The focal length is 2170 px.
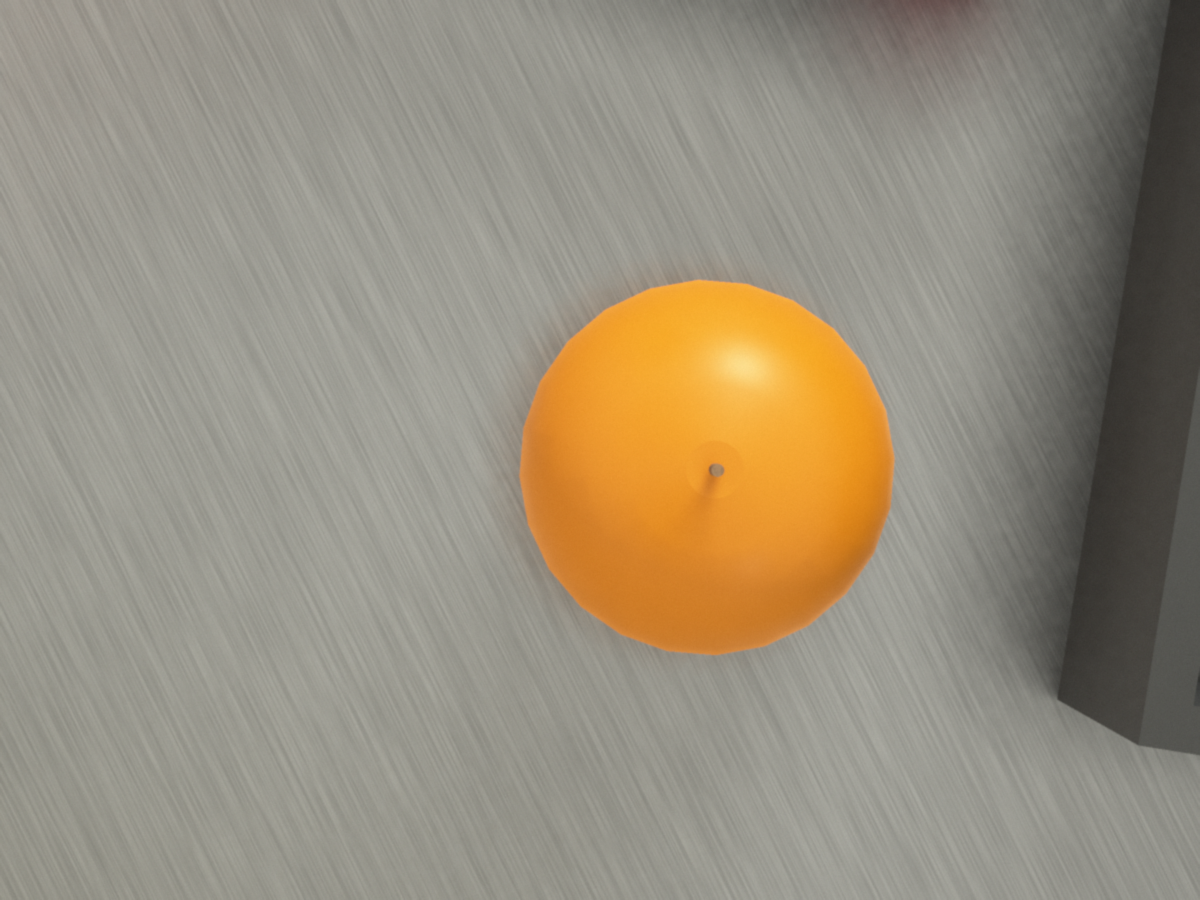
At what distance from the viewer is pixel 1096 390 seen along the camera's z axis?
1.632 ft

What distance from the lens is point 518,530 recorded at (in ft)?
1.632

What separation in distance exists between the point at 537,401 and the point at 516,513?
2.05 inches

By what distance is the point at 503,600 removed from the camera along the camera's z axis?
1.632ft

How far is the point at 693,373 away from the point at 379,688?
0.120m

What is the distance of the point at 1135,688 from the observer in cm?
43.1

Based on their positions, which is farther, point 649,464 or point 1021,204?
point 1021,204

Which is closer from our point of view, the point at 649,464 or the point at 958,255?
the point at 649,464

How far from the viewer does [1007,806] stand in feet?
1.633

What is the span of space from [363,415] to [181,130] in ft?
0.254

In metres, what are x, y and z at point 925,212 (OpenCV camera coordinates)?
(0.075, -0.054, 0.497)

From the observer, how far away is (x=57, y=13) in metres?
0.497

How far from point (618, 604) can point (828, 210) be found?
11.4 centimetres

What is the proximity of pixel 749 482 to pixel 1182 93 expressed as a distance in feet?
0.448

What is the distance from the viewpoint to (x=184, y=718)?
0.498 metres

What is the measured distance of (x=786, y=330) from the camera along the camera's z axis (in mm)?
438

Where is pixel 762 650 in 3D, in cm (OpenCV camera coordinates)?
(3.7, 4.6, 49.8)

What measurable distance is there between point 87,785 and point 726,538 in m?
0.170

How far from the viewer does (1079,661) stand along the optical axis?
482mm

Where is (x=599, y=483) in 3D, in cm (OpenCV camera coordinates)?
(0.0, 0.7, 43.0)
